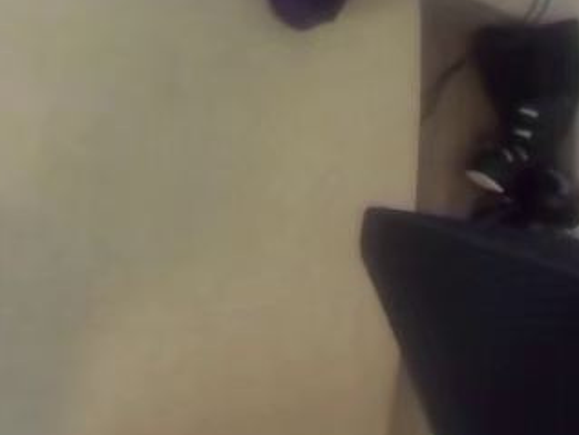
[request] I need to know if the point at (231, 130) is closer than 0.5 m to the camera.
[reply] yes
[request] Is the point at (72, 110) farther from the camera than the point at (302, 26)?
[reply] no
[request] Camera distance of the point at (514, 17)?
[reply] 1.600 m
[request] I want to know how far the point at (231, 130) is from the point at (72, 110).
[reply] 0.089 m
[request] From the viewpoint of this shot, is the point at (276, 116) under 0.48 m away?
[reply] yes
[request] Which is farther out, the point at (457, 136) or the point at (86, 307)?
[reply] the point at (457, 136)
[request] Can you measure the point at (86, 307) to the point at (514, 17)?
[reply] 1.592 m
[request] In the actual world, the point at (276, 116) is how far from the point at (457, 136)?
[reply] 1.368 m
